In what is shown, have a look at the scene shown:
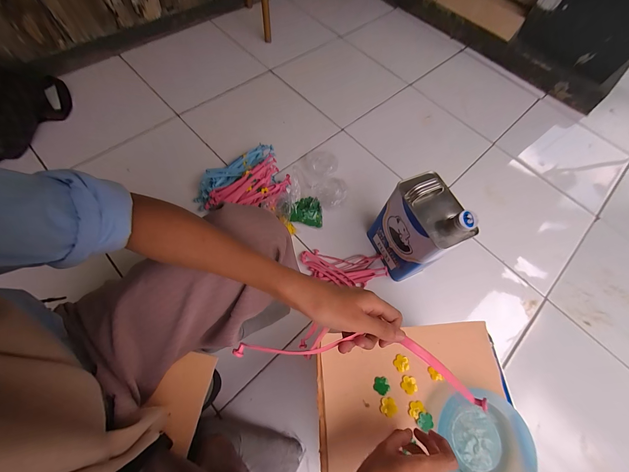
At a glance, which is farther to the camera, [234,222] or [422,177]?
[422,177]

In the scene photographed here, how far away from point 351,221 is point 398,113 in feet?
1.636

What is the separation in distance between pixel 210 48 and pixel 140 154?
55.6 cm

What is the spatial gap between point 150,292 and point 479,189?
93.3 cm

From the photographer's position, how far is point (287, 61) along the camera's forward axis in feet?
3.398

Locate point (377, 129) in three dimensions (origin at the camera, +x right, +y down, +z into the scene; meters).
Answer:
(0.237, -0.399, 0.992)

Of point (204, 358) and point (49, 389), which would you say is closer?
point (49, 389)

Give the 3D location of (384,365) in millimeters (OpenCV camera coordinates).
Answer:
(107, 197, 403)

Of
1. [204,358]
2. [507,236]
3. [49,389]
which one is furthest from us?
[507,236]

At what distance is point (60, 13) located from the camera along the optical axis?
30.71 inches

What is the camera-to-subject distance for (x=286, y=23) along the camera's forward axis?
3.589ft

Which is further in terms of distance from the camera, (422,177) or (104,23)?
(104,23)

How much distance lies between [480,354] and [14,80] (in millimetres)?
1260

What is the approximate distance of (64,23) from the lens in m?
0.798

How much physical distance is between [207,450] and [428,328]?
418 mm

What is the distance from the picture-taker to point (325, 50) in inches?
41.11

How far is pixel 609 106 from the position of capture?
3.362 ft

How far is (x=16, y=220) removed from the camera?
0.609 ft

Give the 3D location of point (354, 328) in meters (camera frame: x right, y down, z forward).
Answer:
(0.037, 0.086, 0.247)

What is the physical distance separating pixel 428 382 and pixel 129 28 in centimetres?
134.1

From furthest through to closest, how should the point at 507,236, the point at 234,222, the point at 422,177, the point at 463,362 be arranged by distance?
the point at 507,236
the point at 422,177
the point at 463,362
the point at 234,222

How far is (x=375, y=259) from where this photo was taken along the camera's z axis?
0.721 metres

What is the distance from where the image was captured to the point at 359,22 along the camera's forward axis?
1.165 metres
